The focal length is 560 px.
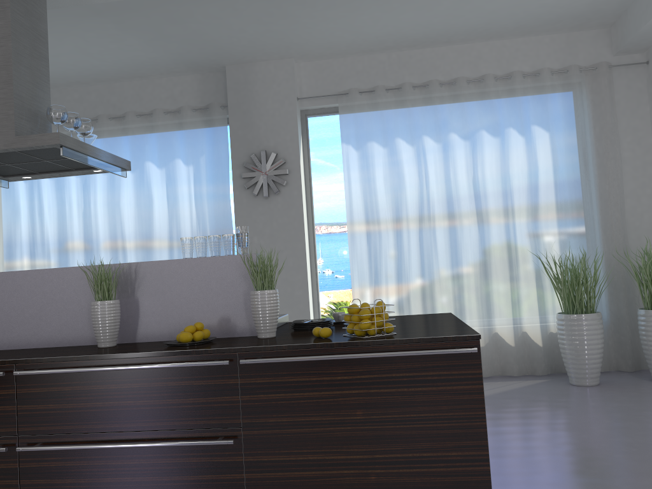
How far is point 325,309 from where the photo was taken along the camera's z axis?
20.3 feet

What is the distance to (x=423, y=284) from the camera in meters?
5.84

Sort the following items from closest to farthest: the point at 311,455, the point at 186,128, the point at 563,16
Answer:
the point at 311,455 < the point at 563,16 < the point at 186,128

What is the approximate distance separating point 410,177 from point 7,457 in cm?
439

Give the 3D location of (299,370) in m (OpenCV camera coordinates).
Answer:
(-0.12, 0.57, 2.55)

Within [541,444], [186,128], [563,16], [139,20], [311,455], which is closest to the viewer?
[311,455]

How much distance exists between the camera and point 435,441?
246 cm

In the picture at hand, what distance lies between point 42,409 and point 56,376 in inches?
6.7

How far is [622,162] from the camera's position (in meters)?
5.76

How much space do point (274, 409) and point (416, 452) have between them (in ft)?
2.15

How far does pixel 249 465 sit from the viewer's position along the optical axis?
256 cm

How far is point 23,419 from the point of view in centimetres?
269

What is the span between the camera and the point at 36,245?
6390mm

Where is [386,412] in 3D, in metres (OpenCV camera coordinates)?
(0.27, 0.74, 2.49)

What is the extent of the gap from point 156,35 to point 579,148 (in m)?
4.30

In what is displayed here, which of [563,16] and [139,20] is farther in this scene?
[563,16]

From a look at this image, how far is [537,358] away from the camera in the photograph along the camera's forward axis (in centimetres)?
567

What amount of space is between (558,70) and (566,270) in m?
2.20

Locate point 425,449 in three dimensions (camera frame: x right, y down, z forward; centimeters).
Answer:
(43, 90, 247)

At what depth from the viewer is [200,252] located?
3.14m

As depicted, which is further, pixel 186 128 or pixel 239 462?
pixel 186 128

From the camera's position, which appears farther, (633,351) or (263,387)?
(633,351)

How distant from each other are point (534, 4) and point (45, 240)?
18.6 feet
